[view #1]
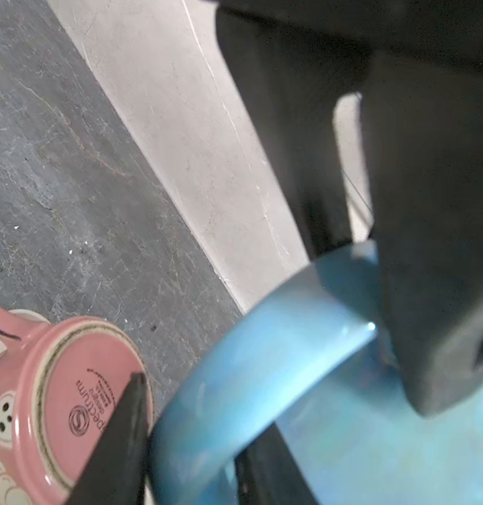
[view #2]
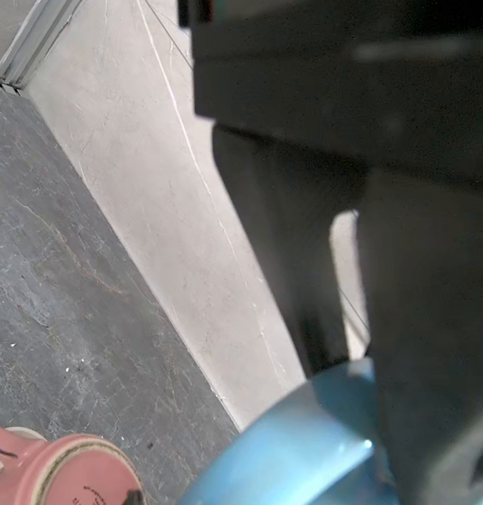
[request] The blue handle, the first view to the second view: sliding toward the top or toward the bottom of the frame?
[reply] Toward the bottom.
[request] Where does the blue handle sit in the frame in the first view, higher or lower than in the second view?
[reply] Higher.
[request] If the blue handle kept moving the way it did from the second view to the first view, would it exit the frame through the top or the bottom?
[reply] The top.
